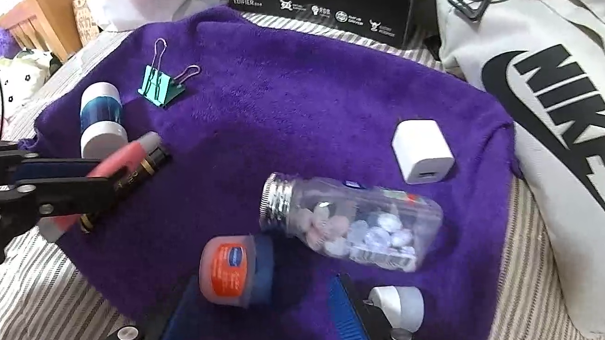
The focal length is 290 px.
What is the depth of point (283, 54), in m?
0.197
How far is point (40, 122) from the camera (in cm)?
18.2
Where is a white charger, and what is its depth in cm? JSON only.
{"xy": [425, 157], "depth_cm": 13.1}
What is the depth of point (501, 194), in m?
0.111
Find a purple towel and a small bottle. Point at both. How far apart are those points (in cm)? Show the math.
Purple towel: at (275, 100), depth ≈ 19.5 cm
Small bottle: at (383, 228), depth ≈ 11.3 cm
Difference in the image plane ≈ 9.5 cm
Depth difference = 19.5 − 11.3 = 8.2 cm
Total distance = √(difference in the image plane² + depth difference²) = √(9.5² + 8.2²) = 12.5 cm
